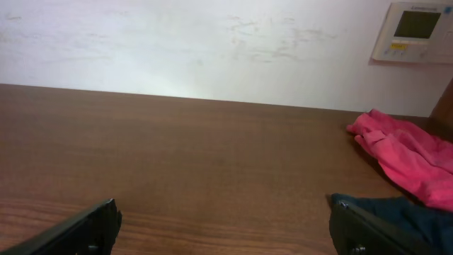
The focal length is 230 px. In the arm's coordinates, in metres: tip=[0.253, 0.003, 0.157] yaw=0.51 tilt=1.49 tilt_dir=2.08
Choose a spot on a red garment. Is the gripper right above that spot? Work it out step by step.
Red garment: pixel (413, 154)
Going straight down, the gripper lands: below the image
Offset right in the image ~ 0.338 m
Offset up in the image ~ 0.264 m
Image right, in the arm's axes = (cos(yaw), sin(yaw)) = (cos(0.51), sin(0.51)) = (0.873, 0.488)
Image up, in the arm's axes = (-sin(yaw), cos(yaw)) = (-0.488, 0.873)
Move = offset right * image right + offset up * image up = 0.338 * (0.873, 0.488) + 0.264 * (-0.488, 0.873) = (0.166, 0.395) m
New position = tip + move = (0.253, 0.003) + (0.166, 0.395) = (0.419, 0.398) m
Distance to move = sqrt(0.166**2 + 0.395**2) = 0.428 m
Lined up (within 0.02 m)? 0.428 >= 0.02, so no
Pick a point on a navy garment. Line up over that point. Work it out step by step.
Navy garment: pixel (423, 222)
Going straight down, the gripper lands: below the image
Offset right in the image ~ 0.260 m
Offset up in the image ~ 0.131 m
Image right, in the arm's axes = (cos(yaw), sin(yaw)) = (cos(0.51), sin(0.51)) = (0.873, 0.488)
Image up, in the arm's axes = (-sin(yaw), cos(yaw)) = (-0.488, 0.873)
Move = offset right * image right + offset up * image up = 0.260 * (0.873, 0.488) + 0.131 * (-0.488, 0.873) = (0.163, 0.241) m
New position = tip + move = (0.253, 0.003) + (0.163, 0.241) = (0.416, 0.244) m
Distance to move = sqrt(0.163**2 + 0.241**2) = 0.291 m
Lined up before moving (within 0.02 m)? 0.291 >= 0.02, so no
